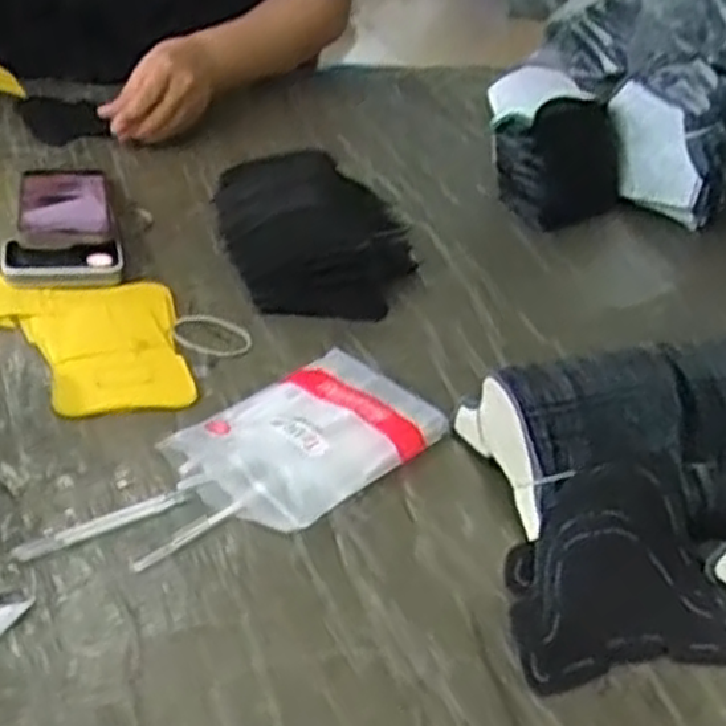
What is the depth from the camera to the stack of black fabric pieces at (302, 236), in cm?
86.3
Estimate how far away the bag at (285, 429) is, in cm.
69.1
